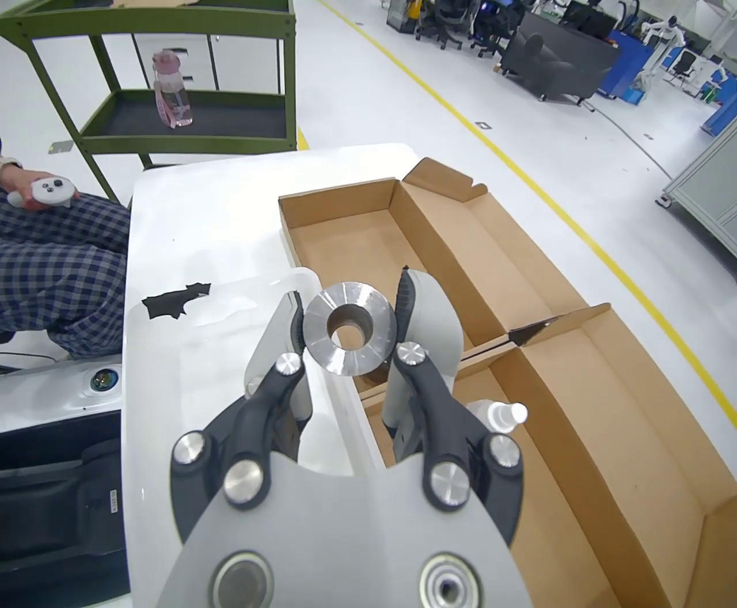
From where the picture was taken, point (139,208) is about 0.469 m away.
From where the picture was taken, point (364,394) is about 0.282 m away.
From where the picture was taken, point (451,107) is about 2.290 m away.
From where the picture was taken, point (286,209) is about 0.437 m away.
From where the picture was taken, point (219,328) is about 0.352 m away.
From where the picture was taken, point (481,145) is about 2.011 m away.
